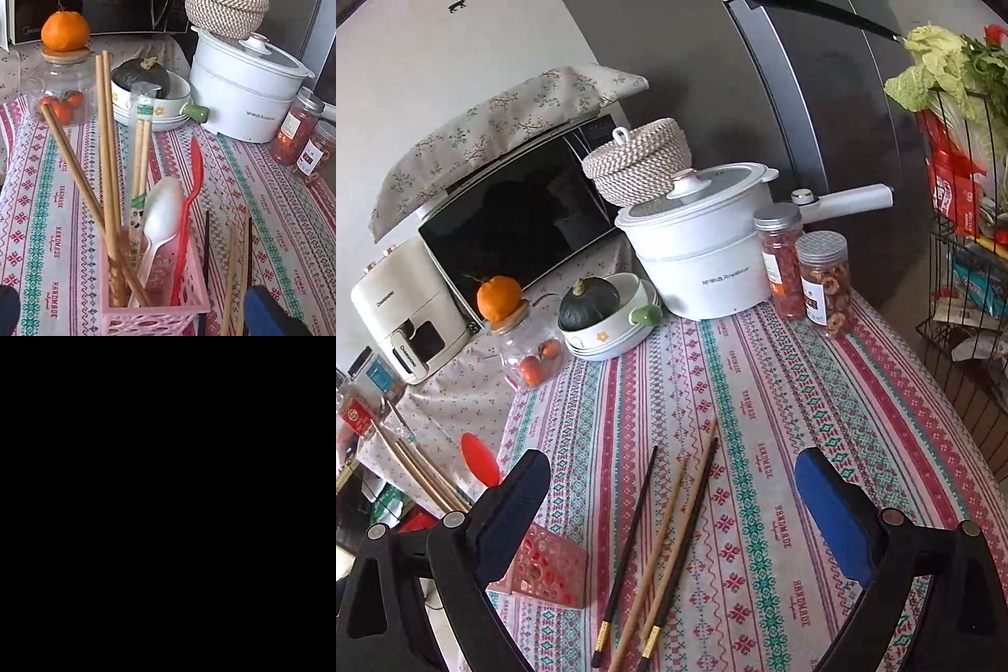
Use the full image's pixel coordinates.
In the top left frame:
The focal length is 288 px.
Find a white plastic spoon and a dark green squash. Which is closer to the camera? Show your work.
White plastic spoon: at (162, 215), depth ≈ 21.8 cm
Dark green squash: at (141, 73), depth ≈ 43.7 cm
Depths: 21.8 < 43.7
Closer to the camera: white plastic spoon
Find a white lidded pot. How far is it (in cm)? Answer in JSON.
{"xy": [250, 90], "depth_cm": 42.7}
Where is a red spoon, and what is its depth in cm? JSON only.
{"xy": [185, 229], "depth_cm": 22.1}
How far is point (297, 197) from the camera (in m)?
0.44
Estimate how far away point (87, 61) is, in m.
0.43
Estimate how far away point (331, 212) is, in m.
0.43
